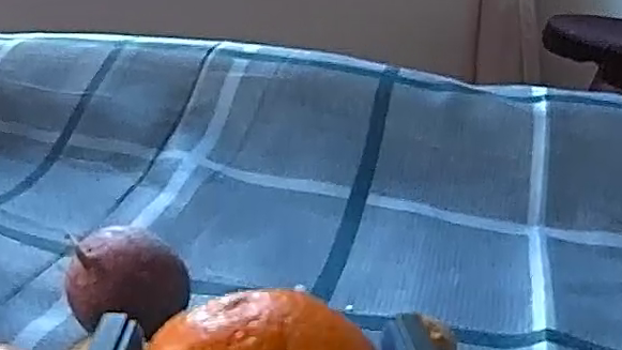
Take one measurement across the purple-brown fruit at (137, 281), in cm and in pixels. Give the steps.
True size ≈ 4.9 cm
Endpoints: (66, 273), (190, 288)
Size in pixels = sqrt((190 - 66)^2 + (288 - 273)^2) = 125 px
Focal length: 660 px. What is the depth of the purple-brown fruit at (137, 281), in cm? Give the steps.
Distance = focal length * true size / size in pixels = 660 * 4.9 / 125 = 25.9 cm
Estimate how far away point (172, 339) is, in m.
0.11
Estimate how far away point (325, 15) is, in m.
1.85
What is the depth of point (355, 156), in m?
0.40
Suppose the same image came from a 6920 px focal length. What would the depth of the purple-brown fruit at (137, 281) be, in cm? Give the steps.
Distance = focal length * true size / size in pixels = 6920 * 4.9 / 125 = 271.3 cm
